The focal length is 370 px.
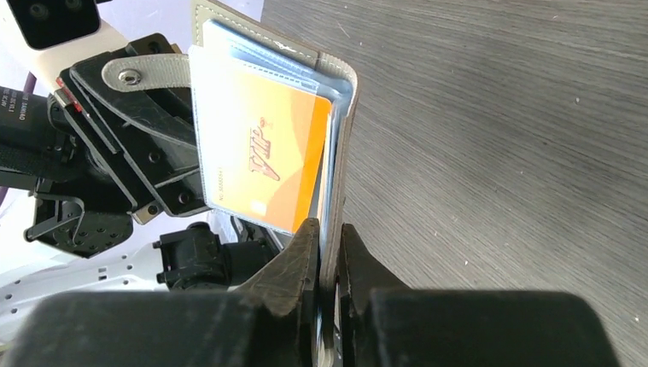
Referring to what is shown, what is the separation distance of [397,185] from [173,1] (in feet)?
1.631

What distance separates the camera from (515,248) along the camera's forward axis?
0.237 meters

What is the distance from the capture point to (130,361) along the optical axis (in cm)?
3.1

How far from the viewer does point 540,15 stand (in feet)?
0.739

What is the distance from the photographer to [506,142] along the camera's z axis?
0.798 ft

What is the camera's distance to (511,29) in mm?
241

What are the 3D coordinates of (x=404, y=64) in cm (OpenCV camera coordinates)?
(7.2, -10.6, 32.7)

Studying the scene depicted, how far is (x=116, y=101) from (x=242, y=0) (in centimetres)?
51.6

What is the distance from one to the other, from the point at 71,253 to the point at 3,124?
13.1 centimetres

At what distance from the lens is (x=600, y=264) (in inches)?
7.69

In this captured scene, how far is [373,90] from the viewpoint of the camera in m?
0.361

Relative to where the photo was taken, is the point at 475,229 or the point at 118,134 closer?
the point at 118,134

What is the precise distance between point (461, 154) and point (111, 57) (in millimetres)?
235

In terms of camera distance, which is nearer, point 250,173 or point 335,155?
point 335,155

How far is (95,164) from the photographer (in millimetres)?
281

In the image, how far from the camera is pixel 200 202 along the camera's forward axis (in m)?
0.223

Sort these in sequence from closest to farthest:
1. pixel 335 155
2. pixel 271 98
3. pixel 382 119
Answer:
pixel 335 155 < pixel 271 98 < pixel 382 119

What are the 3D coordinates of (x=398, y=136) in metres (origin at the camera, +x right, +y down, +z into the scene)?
(0.067, -0.042, 0.331)

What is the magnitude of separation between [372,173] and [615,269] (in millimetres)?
211

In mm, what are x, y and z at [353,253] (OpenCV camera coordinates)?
(9, 20, 104)

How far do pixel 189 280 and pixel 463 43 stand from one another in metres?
0.395

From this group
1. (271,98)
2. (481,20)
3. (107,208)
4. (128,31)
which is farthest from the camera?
(128,31)
